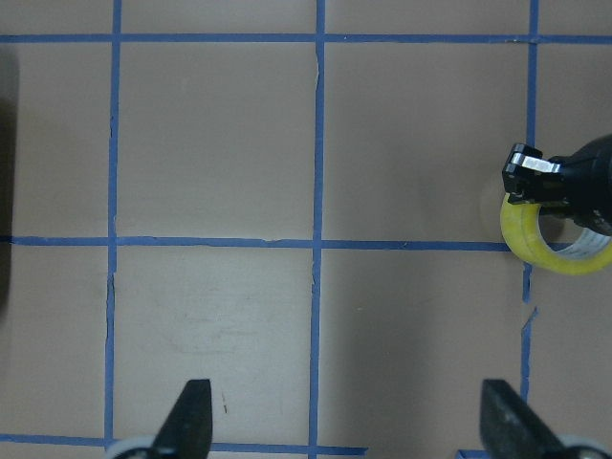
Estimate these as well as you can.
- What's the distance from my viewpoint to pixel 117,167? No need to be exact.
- 51 centimetres
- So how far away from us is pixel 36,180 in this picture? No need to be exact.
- 52 centimetres
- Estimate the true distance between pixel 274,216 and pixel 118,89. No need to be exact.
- 23 centimetres
